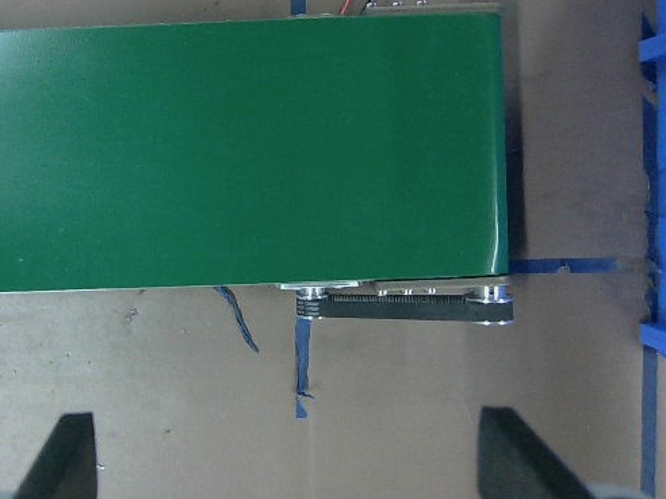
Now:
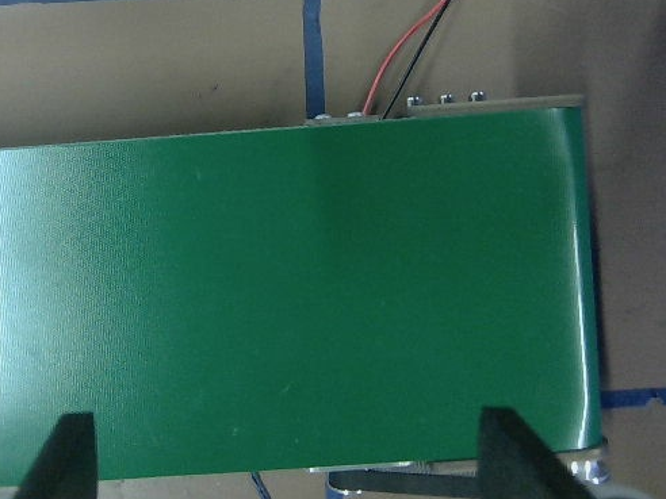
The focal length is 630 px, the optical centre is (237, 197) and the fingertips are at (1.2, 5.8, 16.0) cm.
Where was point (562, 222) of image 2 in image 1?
[483, 101]
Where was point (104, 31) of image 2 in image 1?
out of view
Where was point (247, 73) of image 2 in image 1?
out of view
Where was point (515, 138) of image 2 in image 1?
[448, 34]
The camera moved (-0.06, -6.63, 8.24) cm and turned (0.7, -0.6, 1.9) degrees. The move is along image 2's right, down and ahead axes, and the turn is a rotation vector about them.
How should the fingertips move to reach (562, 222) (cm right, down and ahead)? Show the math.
In image 1: (483, 101)
Lens distortion: small
Corrected for the turn = (483, 101) rotated by (-0.7, 0.6, -1.9) degrees = (487, 100)
Shift in y = 100 - 222 = -122 px
Pixels from centre = 100 - 197 = -97 px
Depth = (focal length * move down - pixels from centre * move ahead) / shift = (630 * (-6.63) - (-97) * 8.24) / (-122) = (-4176.9 - (-799.28)) / (-122) = -3377.62 / (-122) = 27.7 cm
Right of the camera = (x - centre x) * depth / focal length = (562 - 237) * 27.7 / 630 = 14.3 cm
Down from the camera = (y - centre y) * depth / focal length = (222 - 197) * 27.7 / 630 = 1.1 cm
From the fingertips = (right, down, depth) - fingertips = (14.3, 1.1, 27.7) - (1.2, 5.8, 16.0) = (13.1, -4.7, 11.7) cm
Between the fingers? no
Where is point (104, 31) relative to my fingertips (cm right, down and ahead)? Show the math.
In image 1: out of view, so can't triangulate
Depth ≈ 34.7 cm
Right of the camera = (x - centre x) * depth / focal length = (104 - 237) * 34.7 / 630 = -7.3 cm
Down from the camera = (y - centre y) * depth / focal length = (31 - 197) * 34.7 / 630 = -9.1 cm
From the fingertips = (right, down, depth) - fingertips = (-7.3, -9.1, 34.7) - (1.2, 5.8, 16.0) = (-8.5, -14.9, 18.7) cm
Between the fingers? no
